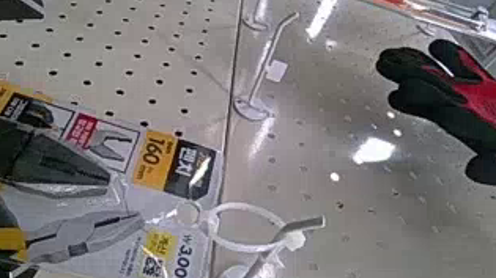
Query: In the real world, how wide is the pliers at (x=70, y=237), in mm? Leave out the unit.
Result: 13
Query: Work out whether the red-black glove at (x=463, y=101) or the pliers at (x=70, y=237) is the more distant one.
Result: red-black glove
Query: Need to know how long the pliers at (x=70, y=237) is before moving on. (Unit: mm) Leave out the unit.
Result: 42
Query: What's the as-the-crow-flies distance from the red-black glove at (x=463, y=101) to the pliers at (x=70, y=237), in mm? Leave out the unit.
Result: 299
